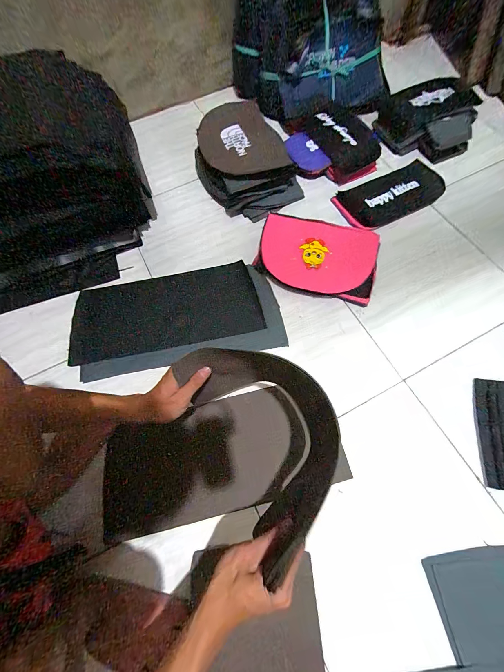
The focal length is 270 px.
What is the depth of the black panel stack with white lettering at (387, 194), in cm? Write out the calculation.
Opposite edges: (343, 216), (440, 175)
Actual size ≈ 30.8 cm
Size in pixels = √((440 - 343)² + (216 - 175)²) = 105 px
Depth = focal length × actual size / size in pixels = 270 × 30.8 / 105 = 79.2 cm
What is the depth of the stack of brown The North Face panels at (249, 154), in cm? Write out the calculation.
Opposite edges: (214, 108), (267, 214)
Actual size ≈ 35.3 cm
Size in pixels = √((267 - 214)² + (214 - 108)²) = 119 px
Depth = focal length × actual size / size in pixels = 270 × 35.3 / 119 = 80.1 cm
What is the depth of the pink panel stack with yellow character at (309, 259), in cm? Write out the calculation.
Opposite edges: (259, 244), (376, 270)
Actual size ≈ 30.8 cm
Size in pixels = √((376 - 259)² + (270 - 244)²) = 120 px
Depth = focal length × actual size / size in pixels = 270 × 30.8 / 120 = 69.3 cm
